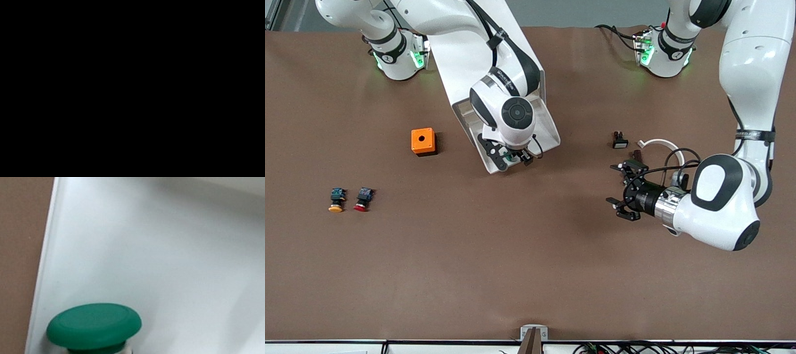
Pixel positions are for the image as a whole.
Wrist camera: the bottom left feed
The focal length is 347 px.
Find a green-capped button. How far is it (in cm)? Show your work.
Position in the image: (94, 326)
Edge pixels: (46, 331), (138, 331)
Apparent size = 138 - 46 = 92 px
Physical size ≈ 4.0 cm
Distance = focal length * physical size / apparent size = 347 * 4.0 / 92 = 15.1 cm
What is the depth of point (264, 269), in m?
0.185
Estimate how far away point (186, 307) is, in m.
0.179
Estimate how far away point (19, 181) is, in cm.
22.2
